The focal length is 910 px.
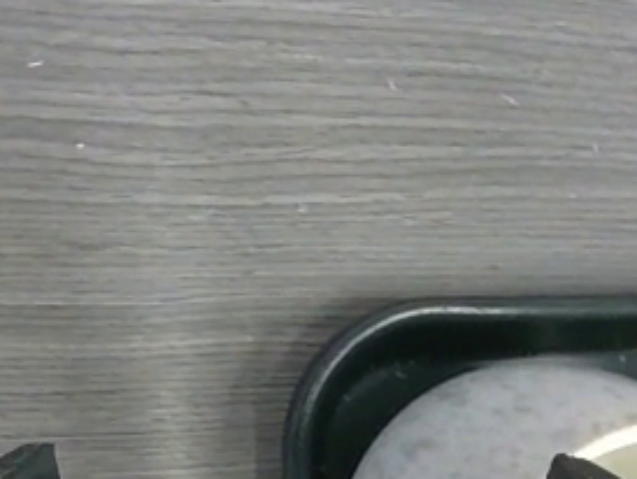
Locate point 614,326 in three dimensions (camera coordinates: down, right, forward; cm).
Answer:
(2.4, 8.0, 24.5)

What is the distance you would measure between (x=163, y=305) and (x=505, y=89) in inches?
4.45

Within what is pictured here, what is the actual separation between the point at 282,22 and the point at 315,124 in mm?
27

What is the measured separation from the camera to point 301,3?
248mm

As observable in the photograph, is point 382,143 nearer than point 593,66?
Yes

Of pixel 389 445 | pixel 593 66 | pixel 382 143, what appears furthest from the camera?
pixel 593 66

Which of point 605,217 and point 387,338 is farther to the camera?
point 605,217

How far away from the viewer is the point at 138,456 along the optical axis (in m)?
0.224

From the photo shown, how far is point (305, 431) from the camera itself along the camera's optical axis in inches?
8.37

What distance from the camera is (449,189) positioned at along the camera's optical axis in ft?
0.835

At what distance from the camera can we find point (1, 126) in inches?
8.82

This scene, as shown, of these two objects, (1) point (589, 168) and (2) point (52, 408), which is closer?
(2) point (52, 408)

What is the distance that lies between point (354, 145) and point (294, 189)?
0.068ft

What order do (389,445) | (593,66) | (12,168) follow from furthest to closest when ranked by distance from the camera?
(593,66)
(12,168)
(389,445)

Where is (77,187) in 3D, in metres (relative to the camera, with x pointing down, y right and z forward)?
(-0.012, -0.059, 0.227)

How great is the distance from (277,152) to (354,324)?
0.052 meters

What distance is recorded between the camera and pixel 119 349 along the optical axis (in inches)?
8.88

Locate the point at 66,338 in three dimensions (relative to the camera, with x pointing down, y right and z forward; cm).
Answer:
(2.4, -6.2, 22.2)

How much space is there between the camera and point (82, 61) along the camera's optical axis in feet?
0.758

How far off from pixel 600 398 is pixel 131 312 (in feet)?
0.377

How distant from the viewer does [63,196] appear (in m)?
0.226

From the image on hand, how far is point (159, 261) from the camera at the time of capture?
231mm
